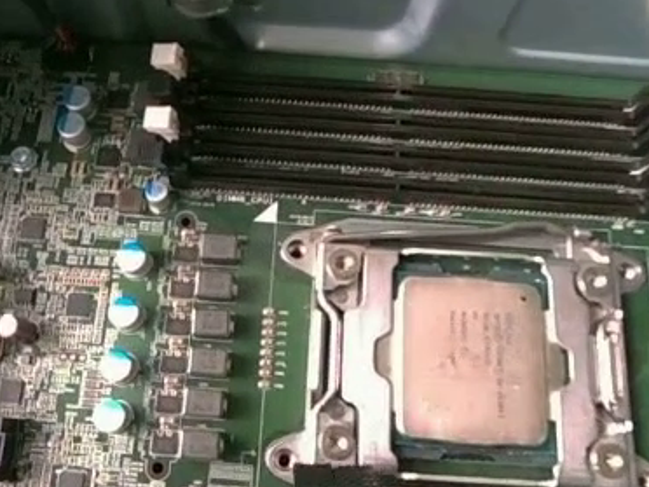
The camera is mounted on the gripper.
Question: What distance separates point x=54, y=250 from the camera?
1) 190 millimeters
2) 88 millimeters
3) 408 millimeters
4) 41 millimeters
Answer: 1)

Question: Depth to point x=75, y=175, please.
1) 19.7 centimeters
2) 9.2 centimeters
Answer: 1)

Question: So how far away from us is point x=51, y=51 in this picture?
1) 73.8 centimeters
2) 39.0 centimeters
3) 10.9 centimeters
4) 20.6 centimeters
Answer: 4)

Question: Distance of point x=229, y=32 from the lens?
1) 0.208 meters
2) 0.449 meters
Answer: 1)

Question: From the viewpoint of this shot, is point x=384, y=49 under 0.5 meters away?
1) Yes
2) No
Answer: 1)

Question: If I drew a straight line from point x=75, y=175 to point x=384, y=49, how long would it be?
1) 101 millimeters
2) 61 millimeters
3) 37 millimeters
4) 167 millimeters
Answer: 1)

